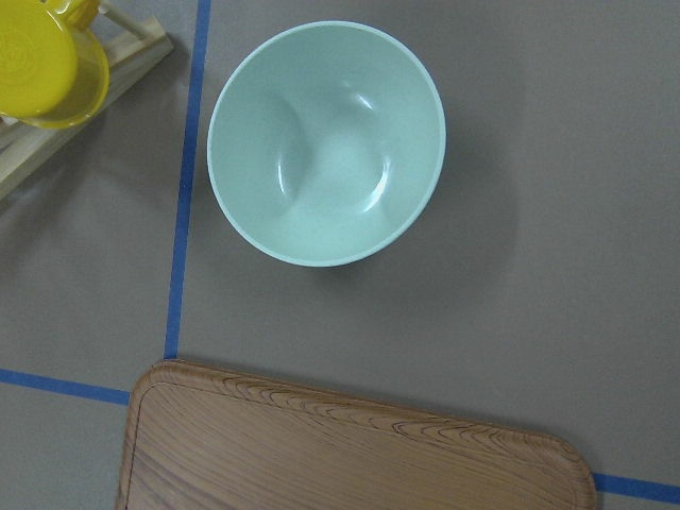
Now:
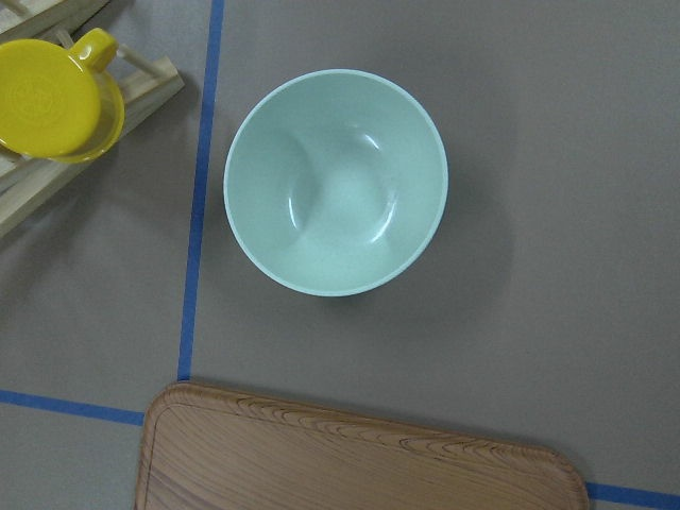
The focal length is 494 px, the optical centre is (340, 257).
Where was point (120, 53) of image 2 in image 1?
[102, 10]
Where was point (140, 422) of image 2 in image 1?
[126, 401]
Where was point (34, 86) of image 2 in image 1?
[6, 40]
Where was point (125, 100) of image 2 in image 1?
[110, 62]
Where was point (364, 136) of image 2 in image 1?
[359, 98]
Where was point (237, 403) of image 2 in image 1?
[224, 382]
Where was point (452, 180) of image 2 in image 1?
[453, 146]
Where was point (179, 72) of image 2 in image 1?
[167, 34]
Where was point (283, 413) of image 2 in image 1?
[270, 394]
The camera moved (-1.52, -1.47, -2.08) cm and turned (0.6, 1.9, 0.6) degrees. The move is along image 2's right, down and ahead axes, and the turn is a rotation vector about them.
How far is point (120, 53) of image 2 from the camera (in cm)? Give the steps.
In image 1: (102, 10)
Lens distortion: small
Without the rotation = (102, 10) rotated by (-0.6, -1.9, -0.6) degrees = (80, 15)
Disparity in x = 80 − 120 = -40 px
Pixels from centre = 80 − 340 = -260 px
Depth = (focal length × move right − pixels from centre × move ahead) / disparity = (494 × (-1.52) − (-260) × (-2.08)) / (-40) = (-750.88 − 540.8) / (-40) = -1291.68 / (-40) = 32.3 cm
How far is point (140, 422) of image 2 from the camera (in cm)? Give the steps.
In image 1: (126, 401)
Lens distortion: small
Without the rotation = (126, 401) rotated by (-0.6, -1.9, -0.6) degrees = (107, 411)
Disparity in x = 107 − 140 = -33 px
Pixels from centre = 107 − 340 = -233 px
Depth = (focal length × move right − pixels from centre × move ahead) / disparity = (494 × (-1.52) − (-233) × (-2.08)) / (-33) = (-750.88 − 484.64) / (-33) = -1235.52 / (-33) = 37.4 cm
